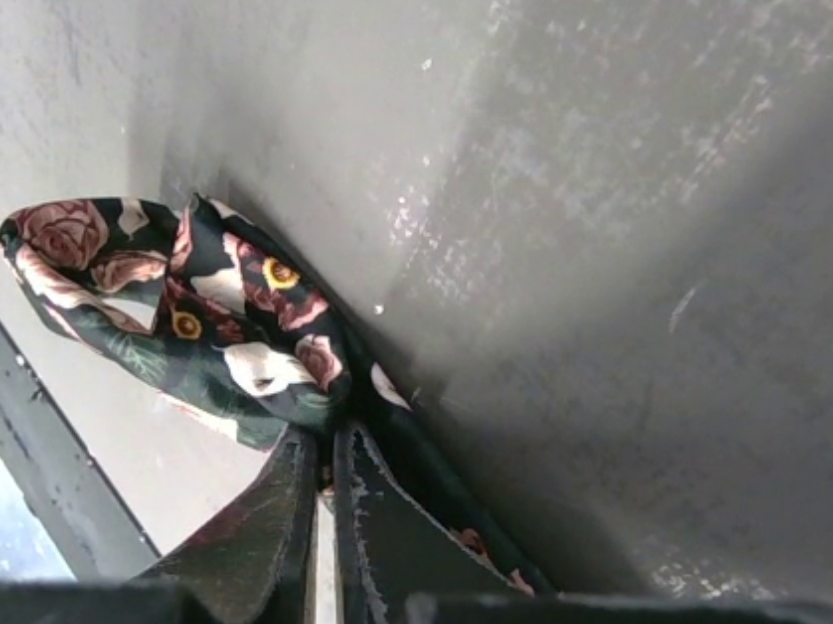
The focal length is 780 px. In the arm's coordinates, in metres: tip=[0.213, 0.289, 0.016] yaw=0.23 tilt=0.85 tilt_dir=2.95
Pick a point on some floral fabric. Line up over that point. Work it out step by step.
Floral fabric: pixel (245, 342)
Where the gripper would land: (352, 421)
Gap right in the picture ≈ -0.011 m
Gap up in the picture ≈ 0.021 m
Picture right, in the arm's axes = (cos(yaw), sin(yaw)) = (cos(0.23), sin(0.23)) = (0.974, 0.228)
Picture up, in the arm's axes = (-sin(yaw), cos(yaw)) = (-0.228, 0.974)
Move = gap right · picture right + gap up · picture up = -0.011 · (0.974, 0.228) + 0.021 · (-0.228, 0.974) = (-0.016, 0.018) m
New position = tip + move = (0.213, 0.289) + (-0.016, 0.018) = (0.197, 0.307) m
Length of the move = √((-0.016)² + 0.018²) = 0.024 m
Lined up before moving (within 0.02 m)? 0.024 ≥ 0.02, so no
